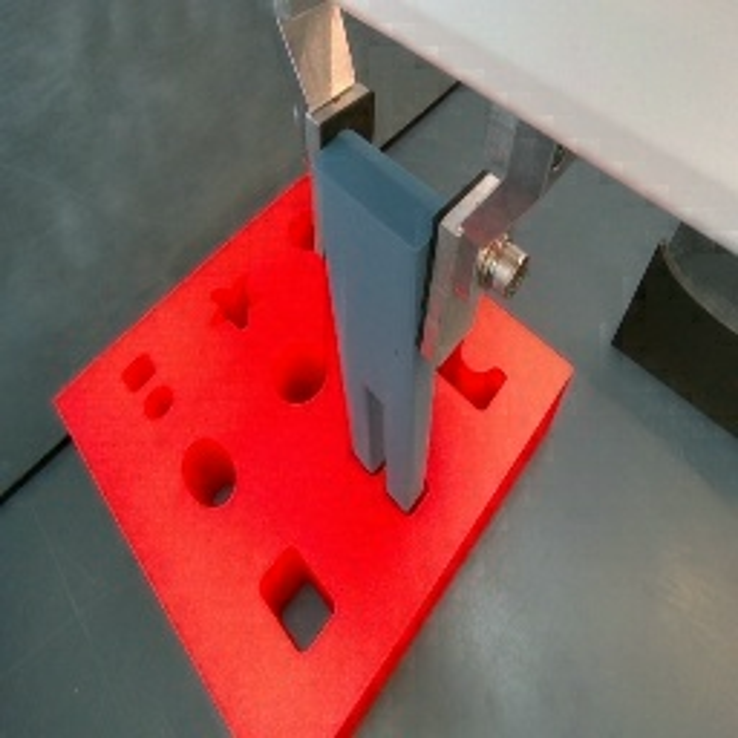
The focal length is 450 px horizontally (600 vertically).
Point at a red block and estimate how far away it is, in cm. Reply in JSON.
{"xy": [232, 381], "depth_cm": 27.7}
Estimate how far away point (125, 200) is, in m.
0.329
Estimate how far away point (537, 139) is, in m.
0.093
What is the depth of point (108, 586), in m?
0.277
